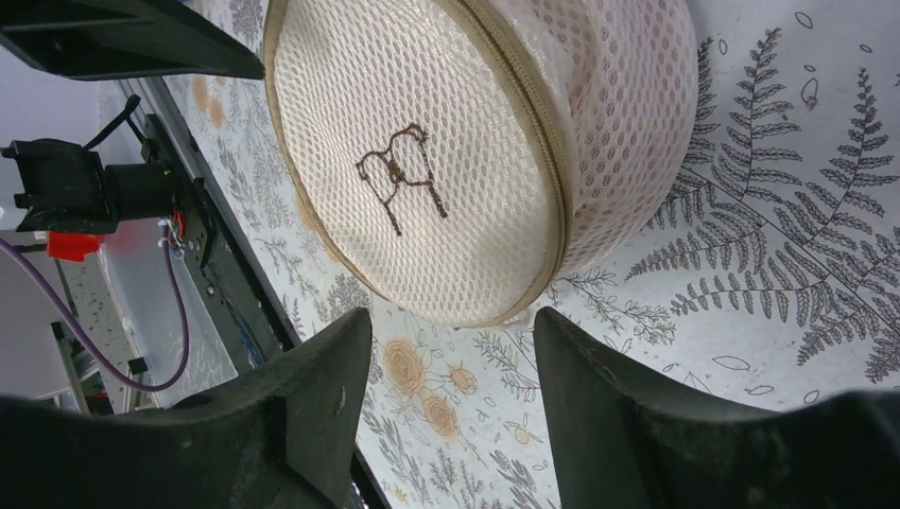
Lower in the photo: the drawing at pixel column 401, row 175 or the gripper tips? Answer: In the photo, the gripper tips appear lower than the drawing at pixel column 401, row 175.
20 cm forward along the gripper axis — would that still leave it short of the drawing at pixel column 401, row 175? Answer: No.
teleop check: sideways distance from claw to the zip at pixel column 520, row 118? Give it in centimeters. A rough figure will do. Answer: 2 cm to the right or so.
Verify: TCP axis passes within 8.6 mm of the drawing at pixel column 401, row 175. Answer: No.
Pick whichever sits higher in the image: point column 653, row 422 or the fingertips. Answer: The fingertips are higher in the image.
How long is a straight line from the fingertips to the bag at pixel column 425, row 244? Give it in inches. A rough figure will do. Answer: Something like 2 in.
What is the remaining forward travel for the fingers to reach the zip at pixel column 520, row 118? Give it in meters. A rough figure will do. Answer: 0.03 m ahead.
